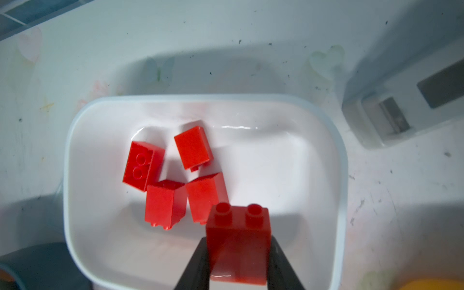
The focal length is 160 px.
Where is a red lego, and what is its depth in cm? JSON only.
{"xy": [144, 165], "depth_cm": 18.8}
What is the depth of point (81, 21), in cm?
23.1
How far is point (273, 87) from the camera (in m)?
0.18
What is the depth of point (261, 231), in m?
0.07
